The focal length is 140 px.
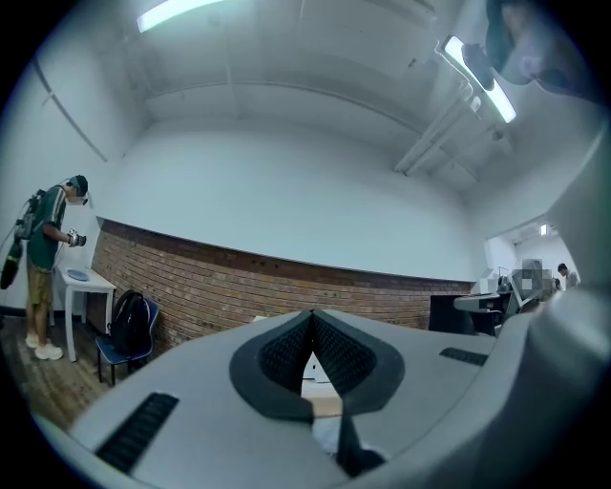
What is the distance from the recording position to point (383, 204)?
143.5cm

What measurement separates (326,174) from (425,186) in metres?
1.630

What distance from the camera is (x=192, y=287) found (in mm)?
1007

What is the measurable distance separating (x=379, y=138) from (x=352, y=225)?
4.490 ft

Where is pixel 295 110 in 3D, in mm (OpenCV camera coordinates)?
(-144, -1594, 1369)

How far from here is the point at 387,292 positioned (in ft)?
4.297

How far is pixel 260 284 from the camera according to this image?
112.9cm

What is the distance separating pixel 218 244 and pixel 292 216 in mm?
643

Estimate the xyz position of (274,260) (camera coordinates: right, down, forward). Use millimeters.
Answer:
(-281, 151, 1205)

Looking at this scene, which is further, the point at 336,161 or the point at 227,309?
the point at 336,161

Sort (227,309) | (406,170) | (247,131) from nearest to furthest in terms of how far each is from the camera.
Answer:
(227,309) < (247,131) < (406,170)

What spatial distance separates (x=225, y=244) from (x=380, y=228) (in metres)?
1.405

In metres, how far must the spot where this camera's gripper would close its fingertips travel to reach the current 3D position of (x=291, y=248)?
1.023

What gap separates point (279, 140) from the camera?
1.411m

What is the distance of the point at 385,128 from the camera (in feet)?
4.587

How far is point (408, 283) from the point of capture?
4.558 feet

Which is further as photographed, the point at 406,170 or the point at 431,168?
the point at 431,168

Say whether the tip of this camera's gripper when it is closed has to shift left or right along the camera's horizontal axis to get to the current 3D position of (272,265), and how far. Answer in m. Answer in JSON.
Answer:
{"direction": "left", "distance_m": 0.302}

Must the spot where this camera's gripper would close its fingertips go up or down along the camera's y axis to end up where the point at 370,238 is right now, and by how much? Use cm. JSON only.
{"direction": "up", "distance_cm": 9.4}

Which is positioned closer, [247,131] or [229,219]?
[229,219]

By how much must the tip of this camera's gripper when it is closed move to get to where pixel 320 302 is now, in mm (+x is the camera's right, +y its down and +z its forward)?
(102, 458, 1065)

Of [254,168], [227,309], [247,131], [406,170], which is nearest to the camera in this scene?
[227,309]

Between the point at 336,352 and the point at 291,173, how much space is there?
4.763 feet

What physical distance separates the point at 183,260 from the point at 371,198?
6.340ft

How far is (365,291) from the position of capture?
1272 millimetres

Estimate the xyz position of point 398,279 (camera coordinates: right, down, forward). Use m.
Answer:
(0.981, 0.397, 1.377)

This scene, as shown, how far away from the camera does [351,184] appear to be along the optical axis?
141.7 cm
